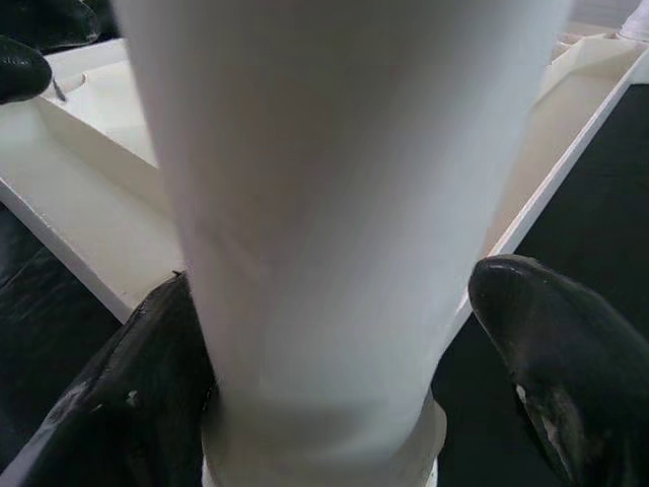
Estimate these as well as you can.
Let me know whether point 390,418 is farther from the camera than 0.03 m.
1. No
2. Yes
2

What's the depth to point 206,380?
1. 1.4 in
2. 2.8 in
2

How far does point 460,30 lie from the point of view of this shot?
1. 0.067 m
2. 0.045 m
2

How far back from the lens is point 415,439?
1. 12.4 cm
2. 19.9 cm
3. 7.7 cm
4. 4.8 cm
3

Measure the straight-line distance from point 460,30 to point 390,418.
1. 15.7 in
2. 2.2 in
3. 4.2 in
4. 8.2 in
2

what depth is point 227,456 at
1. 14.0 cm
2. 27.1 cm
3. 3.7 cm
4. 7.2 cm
4

